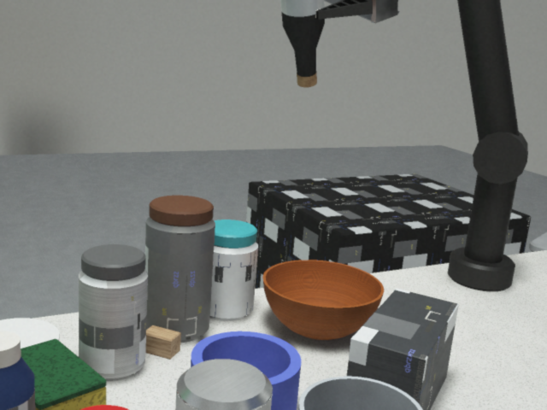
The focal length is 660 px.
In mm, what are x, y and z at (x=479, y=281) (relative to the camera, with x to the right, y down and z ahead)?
(273, 101, 874)

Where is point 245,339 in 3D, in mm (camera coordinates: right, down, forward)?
(-25, 123, 601)

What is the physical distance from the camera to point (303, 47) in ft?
3.072

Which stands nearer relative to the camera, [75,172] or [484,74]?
[484,74]

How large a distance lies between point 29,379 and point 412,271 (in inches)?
23.51

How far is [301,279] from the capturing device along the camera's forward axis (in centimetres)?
77.9

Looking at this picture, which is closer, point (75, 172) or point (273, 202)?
point (273, 202)

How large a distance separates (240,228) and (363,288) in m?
0.158

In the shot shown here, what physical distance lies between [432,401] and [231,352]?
7.42 inches

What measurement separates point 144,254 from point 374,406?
24.6 centimetres

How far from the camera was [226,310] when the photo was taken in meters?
0.724

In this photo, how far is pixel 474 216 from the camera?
2.900 ft

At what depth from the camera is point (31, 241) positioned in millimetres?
3118

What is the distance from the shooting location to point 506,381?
65.5 centimetres

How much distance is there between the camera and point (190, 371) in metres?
0.370

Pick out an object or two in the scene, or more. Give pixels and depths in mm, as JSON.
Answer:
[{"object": "jar", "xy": [179, 264], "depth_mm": 647}]

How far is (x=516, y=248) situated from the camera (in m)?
1.885

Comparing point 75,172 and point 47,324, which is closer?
point 47,324
